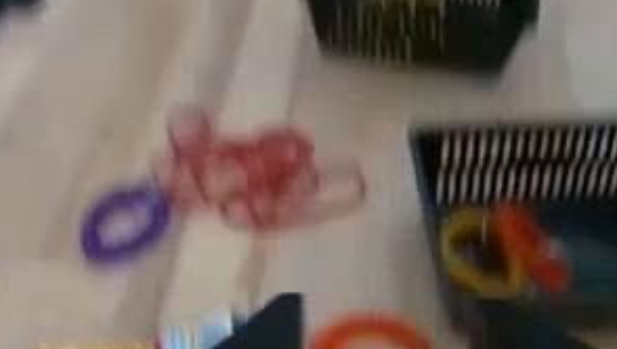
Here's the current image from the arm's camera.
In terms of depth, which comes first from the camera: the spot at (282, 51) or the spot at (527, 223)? the spot at (527, 223)
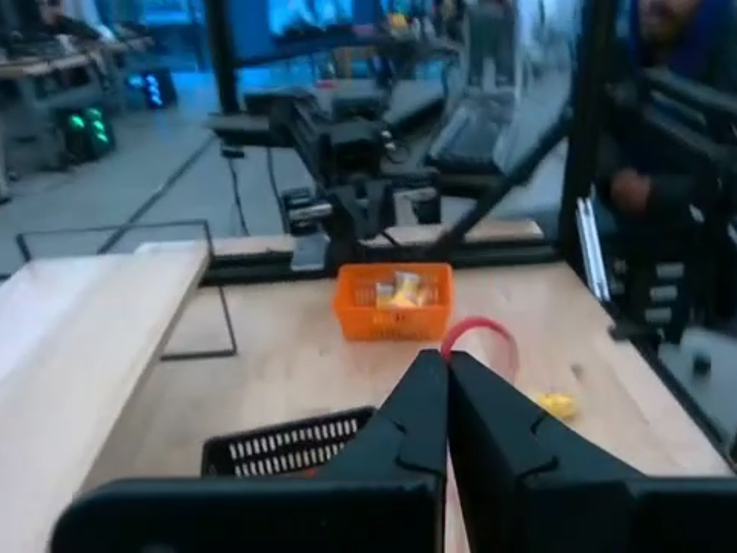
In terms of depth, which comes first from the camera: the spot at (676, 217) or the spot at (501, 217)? the spot at (676, 217)
